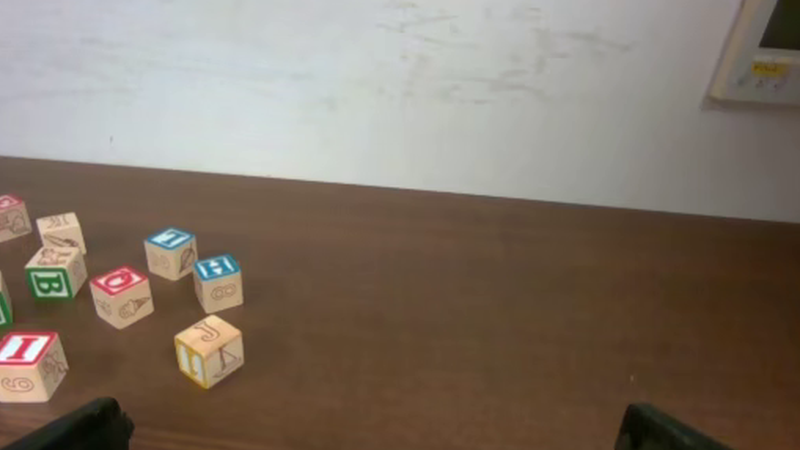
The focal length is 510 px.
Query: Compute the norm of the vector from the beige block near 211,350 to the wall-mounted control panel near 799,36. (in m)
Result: 0.629 meters
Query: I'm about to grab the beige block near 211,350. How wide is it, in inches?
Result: 1.8 inches
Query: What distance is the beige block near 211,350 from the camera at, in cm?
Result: 31.4 centimeters
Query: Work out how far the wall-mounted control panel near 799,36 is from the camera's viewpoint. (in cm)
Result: 51.1 centimeters
